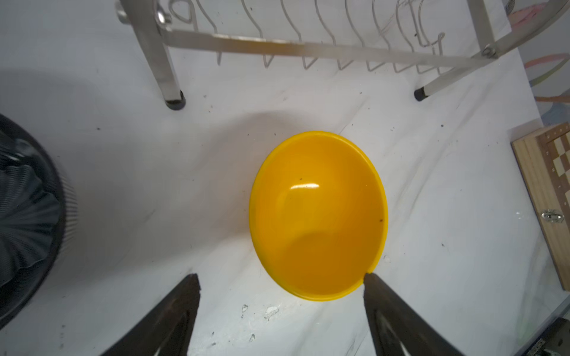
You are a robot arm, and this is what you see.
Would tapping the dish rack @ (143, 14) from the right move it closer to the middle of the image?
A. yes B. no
B.
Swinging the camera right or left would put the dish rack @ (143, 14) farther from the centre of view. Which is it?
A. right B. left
A.
